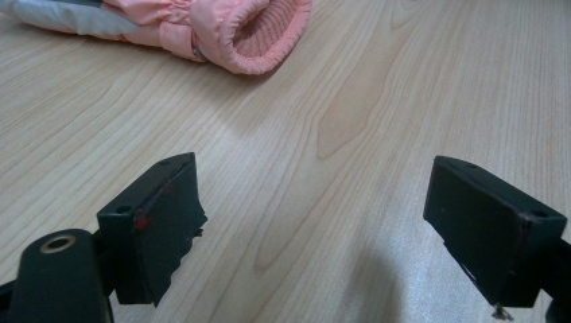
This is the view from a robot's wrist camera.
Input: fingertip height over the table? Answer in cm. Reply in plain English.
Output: The tool tip's height over the table is 1.8cm.
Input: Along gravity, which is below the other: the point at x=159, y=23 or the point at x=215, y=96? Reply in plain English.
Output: The one that's lower is the point at x=215, y=96.
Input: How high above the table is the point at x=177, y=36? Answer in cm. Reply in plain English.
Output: Relative to the table, the height of the point at x=177, y=36 is 2.2cm.
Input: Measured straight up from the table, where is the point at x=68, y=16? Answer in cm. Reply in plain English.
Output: Measured up from the table, the point at x=68, y=16 is at 1.8cm.
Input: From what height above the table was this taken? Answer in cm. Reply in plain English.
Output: The lens's height over the table is 11.5cm.
